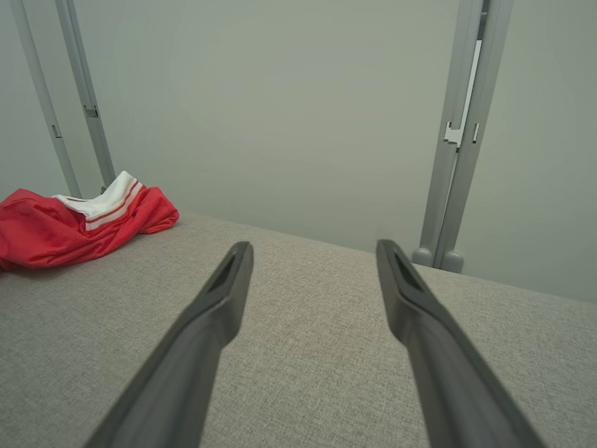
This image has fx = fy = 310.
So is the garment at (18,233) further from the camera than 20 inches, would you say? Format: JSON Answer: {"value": false}
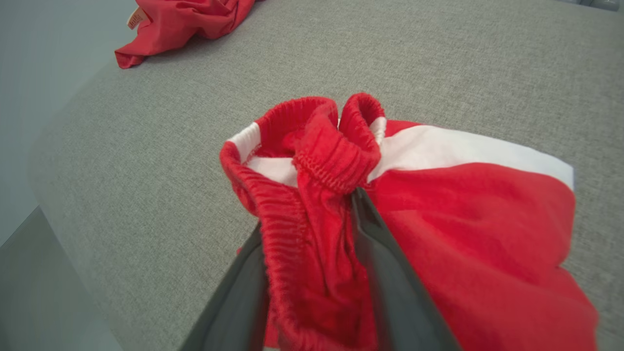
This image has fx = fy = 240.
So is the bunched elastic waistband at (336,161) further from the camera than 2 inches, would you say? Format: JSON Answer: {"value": true}
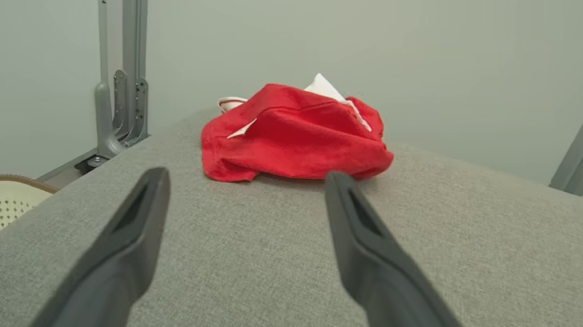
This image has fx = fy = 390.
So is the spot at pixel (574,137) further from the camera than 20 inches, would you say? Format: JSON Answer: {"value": true}
